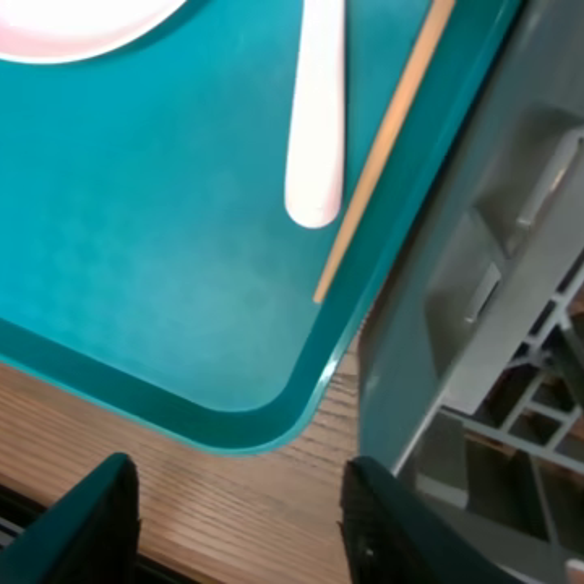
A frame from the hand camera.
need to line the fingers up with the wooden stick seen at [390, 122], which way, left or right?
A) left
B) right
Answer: B) right
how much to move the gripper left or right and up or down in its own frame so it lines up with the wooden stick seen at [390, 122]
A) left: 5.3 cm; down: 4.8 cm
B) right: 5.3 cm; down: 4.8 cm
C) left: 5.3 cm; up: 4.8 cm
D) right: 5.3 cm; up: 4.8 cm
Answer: D) right: 5.3 cm; up: 4.8 cm
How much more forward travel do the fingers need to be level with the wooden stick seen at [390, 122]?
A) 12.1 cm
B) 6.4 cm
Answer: A) 12.1 cm
